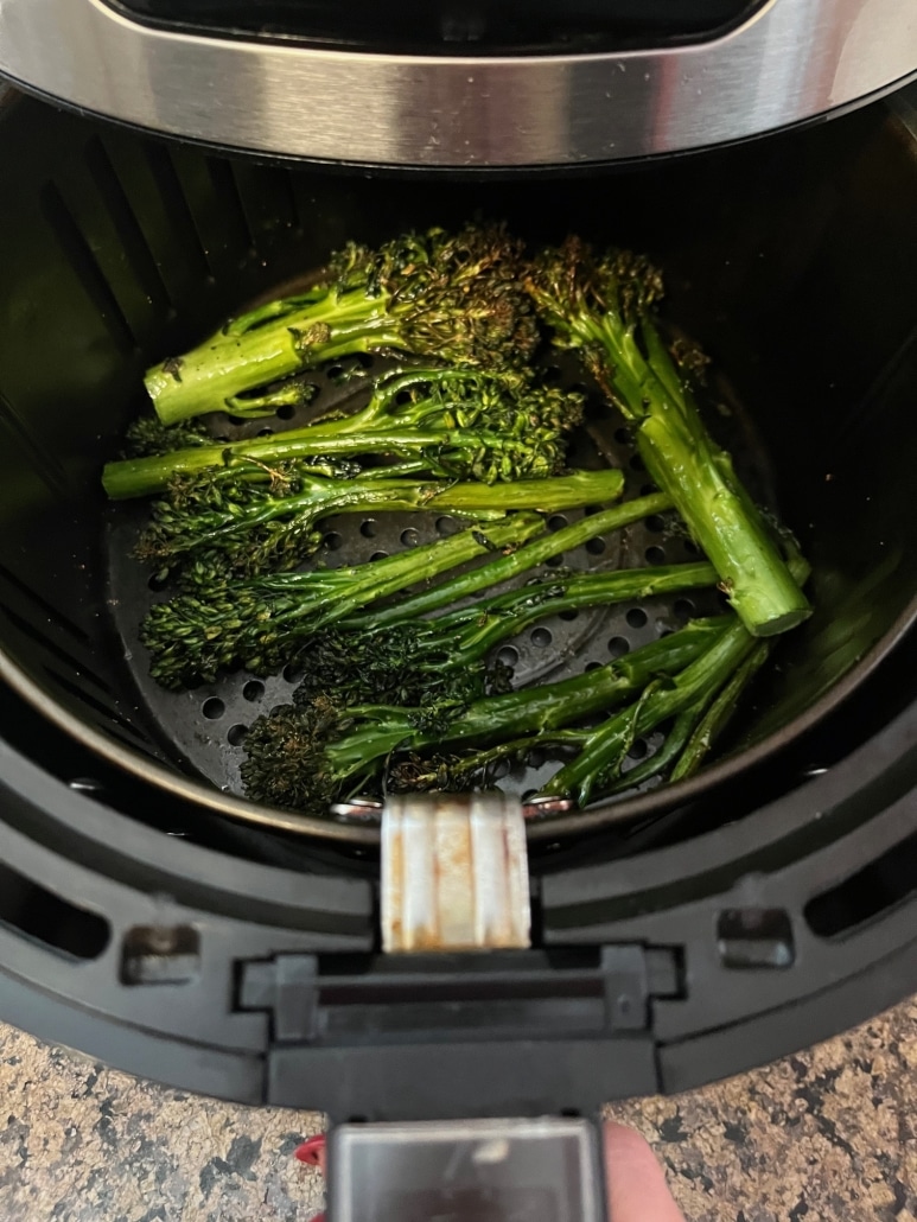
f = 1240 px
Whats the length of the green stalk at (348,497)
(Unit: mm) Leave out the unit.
141
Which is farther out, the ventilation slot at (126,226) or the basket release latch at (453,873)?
ventilation slot
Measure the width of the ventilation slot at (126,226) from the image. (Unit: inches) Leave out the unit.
0.3
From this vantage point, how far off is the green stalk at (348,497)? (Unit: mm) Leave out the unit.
366
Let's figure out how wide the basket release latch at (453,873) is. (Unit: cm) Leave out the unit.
3.0
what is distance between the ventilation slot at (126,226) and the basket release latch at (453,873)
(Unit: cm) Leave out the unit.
21.4
